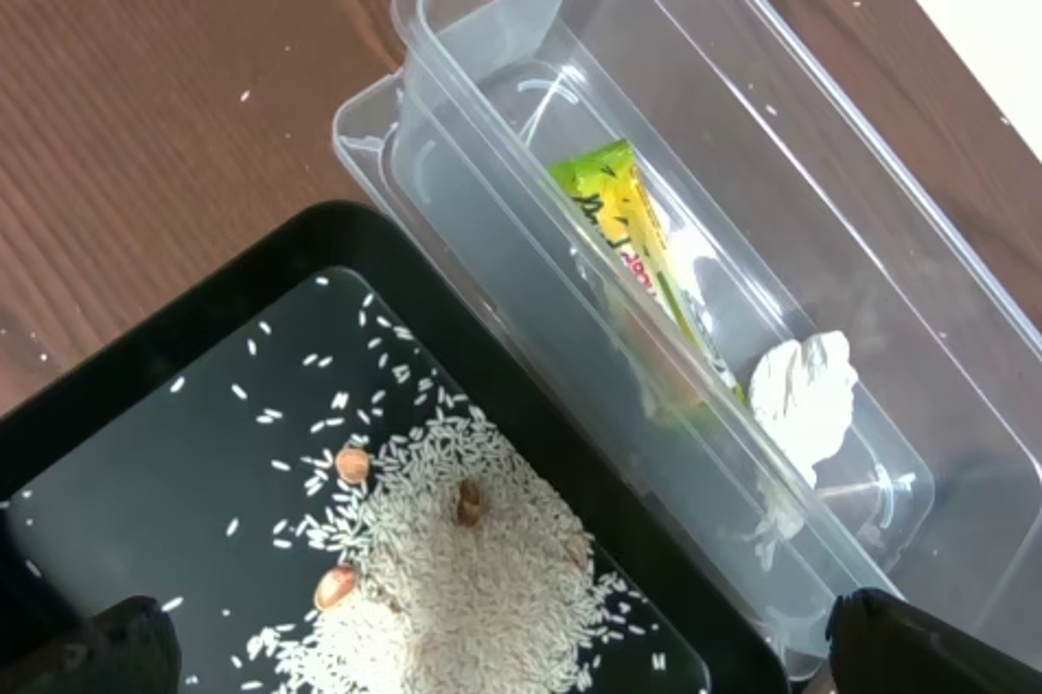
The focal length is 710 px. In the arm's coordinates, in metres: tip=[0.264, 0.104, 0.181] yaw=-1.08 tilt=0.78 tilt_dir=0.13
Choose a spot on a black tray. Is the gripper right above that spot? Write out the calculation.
Black tray: at (121, 467)
Going straight down, the gripper lands at: (331, 598)
Gap right in the picture ≈ -0.079 m
Gap up in the picture ≈ 0.046 m
Picture right, in the arm's axes = (cos(yaw), sin(yaw)) = (cos(-1.08), sin(-1.08)) = (0.471, -0.882)
Picture up, in the arm's axes = (-sin(yaw), cos(yaw)) = (0.882, 0.471)
Move = gap right * picture right + gap up * picture up = -0.079 * (0.471, -0.882) + 0.046 * (0.882, 0.471) = (0.003, 0.091) m
Target = tip + move = (0.264, 0.104) + (0.003, 0.091) = (0.267, 0.195) m
Length of the move = sqrt(0.003^2 + 0.091^2) = 0.091 m
Lined up (within 0.02 m)? 0.091 >= 0.02, so no
